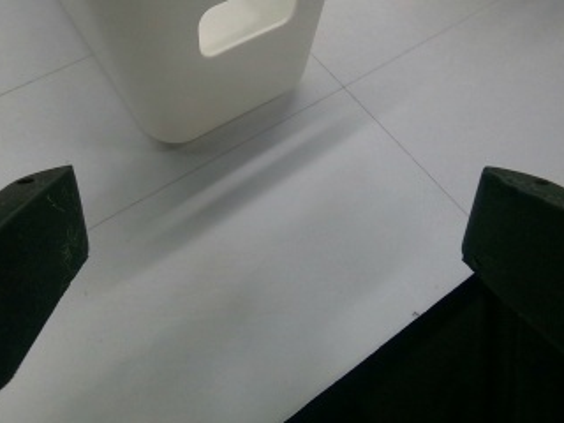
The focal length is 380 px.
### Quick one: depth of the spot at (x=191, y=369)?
Roughly 14.2 cm.

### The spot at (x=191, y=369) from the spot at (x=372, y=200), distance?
10.7 cm or so.

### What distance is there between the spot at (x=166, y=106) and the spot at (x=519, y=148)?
Best guess: 17.1 cm.

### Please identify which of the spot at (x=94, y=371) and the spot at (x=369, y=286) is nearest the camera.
The spot at (x=94, y=371) is the nearer one.

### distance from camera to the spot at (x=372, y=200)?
It's about 17.9 cm away.

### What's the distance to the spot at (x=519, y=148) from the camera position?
About 19.9 cm.

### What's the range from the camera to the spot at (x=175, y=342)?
The depth is 14.6 cm.

